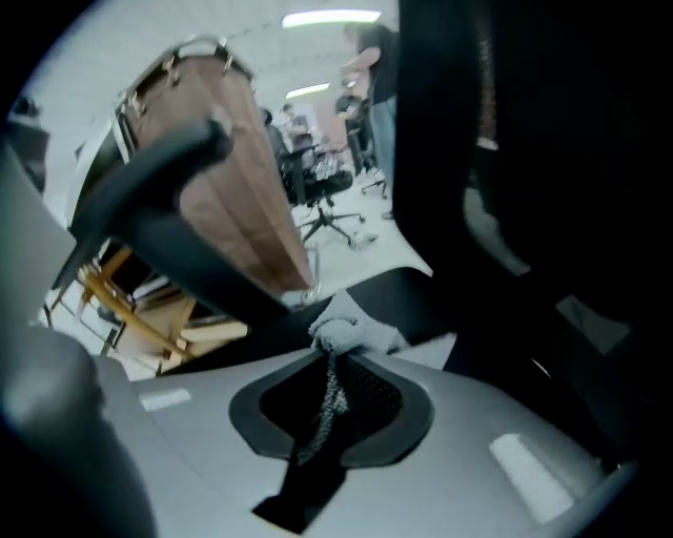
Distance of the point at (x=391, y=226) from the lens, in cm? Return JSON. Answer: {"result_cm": 133.9}
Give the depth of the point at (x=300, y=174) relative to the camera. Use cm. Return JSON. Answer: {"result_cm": 84.0}
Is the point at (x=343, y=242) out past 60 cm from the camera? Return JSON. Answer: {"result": true}
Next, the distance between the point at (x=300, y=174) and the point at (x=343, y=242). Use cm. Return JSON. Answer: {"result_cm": 60.9}
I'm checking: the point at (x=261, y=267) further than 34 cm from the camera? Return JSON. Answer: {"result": true}
